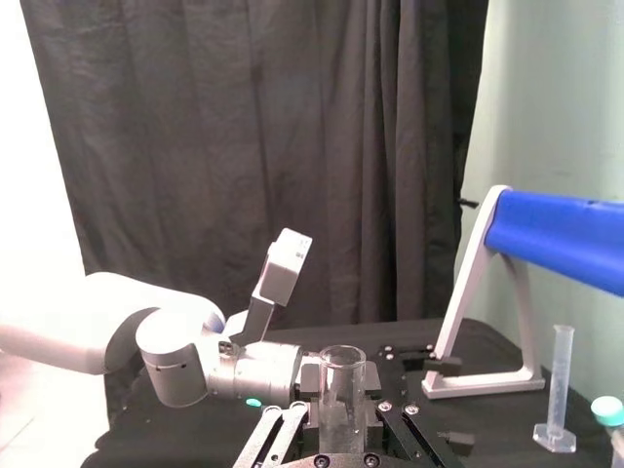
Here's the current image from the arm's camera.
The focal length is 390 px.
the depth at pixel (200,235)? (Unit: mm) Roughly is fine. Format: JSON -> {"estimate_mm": 1244}
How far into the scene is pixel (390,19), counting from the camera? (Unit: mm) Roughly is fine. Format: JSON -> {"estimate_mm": 869}
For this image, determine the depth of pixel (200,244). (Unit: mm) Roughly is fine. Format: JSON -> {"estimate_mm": 1251}
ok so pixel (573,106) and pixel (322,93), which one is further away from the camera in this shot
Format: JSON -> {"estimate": "pixel (322,93)"}
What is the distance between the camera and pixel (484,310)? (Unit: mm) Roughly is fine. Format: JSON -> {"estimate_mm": 1275}
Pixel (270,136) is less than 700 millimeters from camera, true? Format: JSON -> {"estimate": false}
